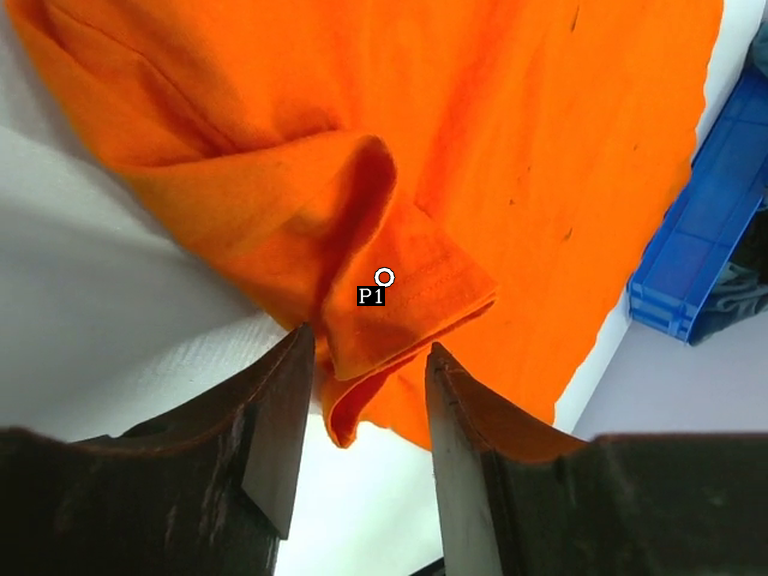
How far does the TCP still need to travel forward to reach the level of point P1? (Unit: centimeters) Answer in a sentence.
The fingertips would draw level with point P1 after a forward move of 2.2 cm.
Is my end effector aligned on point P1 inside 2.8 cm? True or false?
true
